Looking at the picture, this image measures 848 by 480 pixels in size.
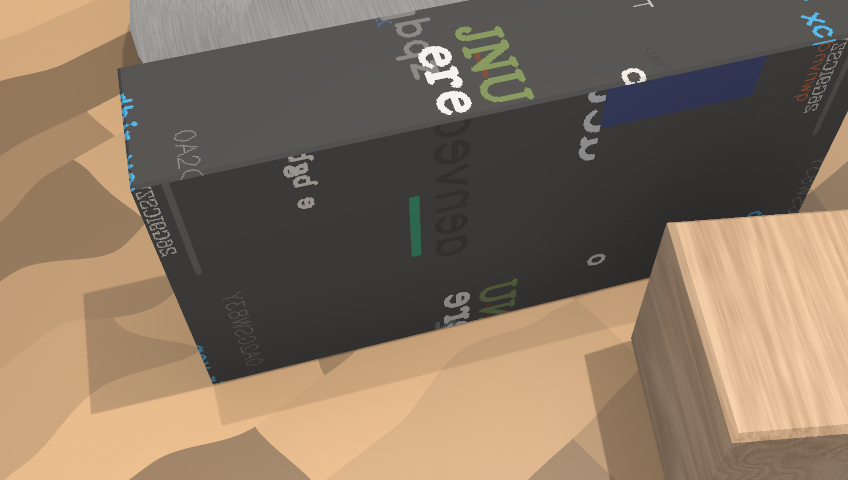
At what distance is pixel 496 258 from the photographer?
24.9 cm

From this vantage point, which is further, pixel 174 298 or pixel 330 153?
pixel 174 298

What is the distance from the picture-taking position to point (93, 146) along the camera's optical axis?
1.040 ft

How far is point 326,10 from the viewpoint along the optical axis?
351 mm

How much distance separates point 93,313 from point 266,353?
0.060 meters

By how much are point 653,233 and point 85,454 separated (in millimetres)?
166

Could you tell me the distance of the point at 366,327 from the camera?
0.259 m

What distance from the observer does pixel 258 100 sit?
20.6 cm

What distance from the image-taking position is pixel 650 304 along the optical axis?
0.243 m

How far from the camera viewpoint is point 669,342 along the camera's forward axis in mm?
228

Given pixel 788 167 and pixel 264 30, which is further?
pixel 264 30

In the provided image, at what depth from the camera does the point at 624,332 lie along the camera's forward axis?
0.269 metres

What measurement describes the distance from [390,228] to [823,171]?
16.0cm

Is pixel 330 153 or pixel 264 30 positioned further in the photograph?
pixel 264 30

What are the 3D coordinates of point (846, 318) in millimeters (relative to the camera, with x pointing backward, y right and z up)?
(-205, 93, -17)

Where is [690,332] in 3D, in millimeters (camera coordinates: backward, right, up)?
(-211, 60, -21)

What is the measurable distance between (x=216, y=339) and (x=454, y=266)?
6.5cm
